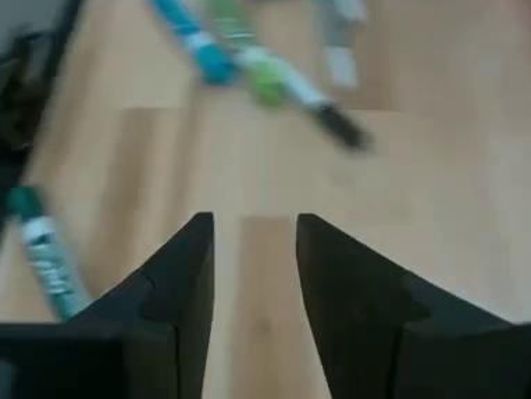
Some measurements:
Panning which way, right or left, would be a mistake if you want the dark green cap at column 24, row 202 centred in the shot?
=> right
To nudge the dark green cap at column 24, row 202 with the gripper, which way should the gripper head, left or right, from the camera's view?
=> left
